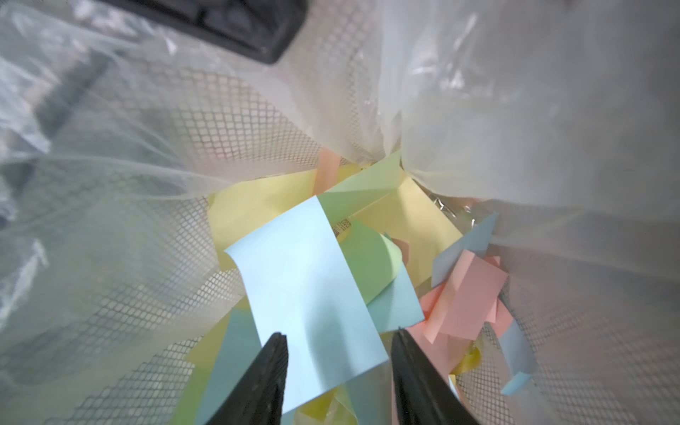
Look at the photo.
The off-center distance of the pale yellow sticky note at pixel x=404, y=214 from the gripper centerline is 44 mm to the right.
According to the wrist camera, the pale yellow sticky note at pixel x=404, y=214 sits relative to the claw's center line at 14 mm up.
